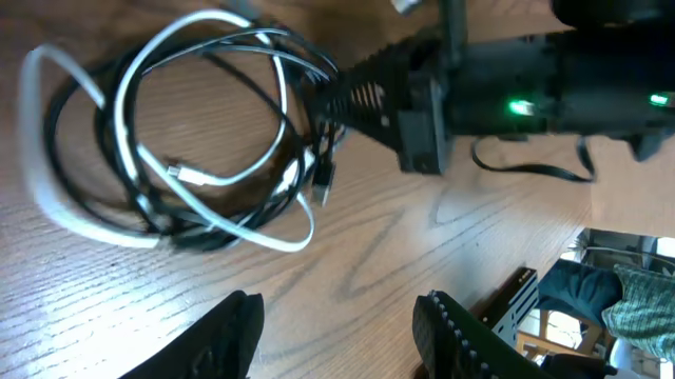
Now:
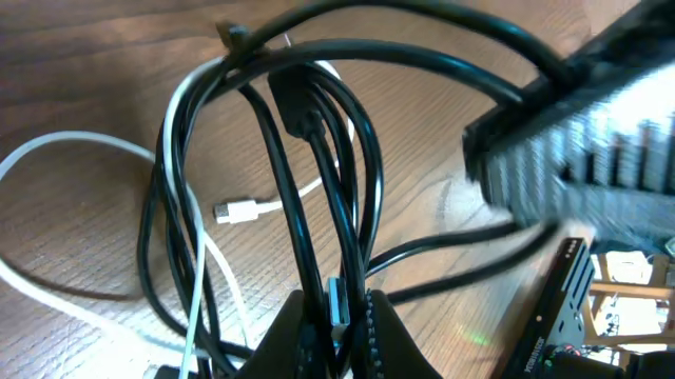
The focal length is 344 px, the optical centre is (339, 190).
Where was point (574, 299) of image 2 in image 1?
[516, 313]
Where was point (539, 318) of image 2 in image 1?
[485, 319]
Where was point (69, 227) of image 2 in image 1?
[200, 113]
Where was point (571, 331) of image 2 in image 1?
[507, 336]
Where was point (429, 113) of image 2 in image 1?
hidden
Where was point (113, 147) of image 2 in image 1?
[241, 69]
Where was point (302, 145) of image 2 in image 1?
hidden
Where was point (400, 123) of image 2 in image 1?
hidden
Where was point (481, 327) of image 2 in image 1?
hidden
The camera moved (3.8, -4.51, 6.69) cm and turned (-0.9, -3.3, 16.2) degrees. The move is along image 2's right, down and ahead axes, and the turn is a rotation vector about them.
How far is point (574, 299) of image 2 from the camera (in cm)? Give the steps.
Match in image 1: (516, 313)
Lens distortion: small
Without the rotation = (516, 313) rotated by (0.9, 3.3, -16.2) degrees = (569, 253)
Disparity in y = 253 - 299 = -46 px
Pixels from centre = 253 - 190 = 63 px
Depth = (focal length · move down - pixels from centre · move ahead) / disparity = (344 · (-4.51) - 63 · 6.69) / (-46) = (-1551.44 - 421.47) / (-46) = -1972.91 / (-46) = 42.9 cm
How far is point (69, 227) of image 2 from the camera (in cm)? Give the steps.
Match in image 1: (200, 113)
Lens distortion: small
Without the rotation = (200, 113) rotated by (0.9, 3.3, -16.2) degrees = (206, 148)
Disparity in x = 206 - 69 = 137 px
Pixels from centre = 206 - 339 = -133 px
Depth = (focal length · move right - pixels from centre · move ahead) / disparity = (344 · 3.8 - (-133) · 6.69) / 137 = (1307.2 - (-889.77)) / 137 = 2196.97 / 137 = 16.0 cm
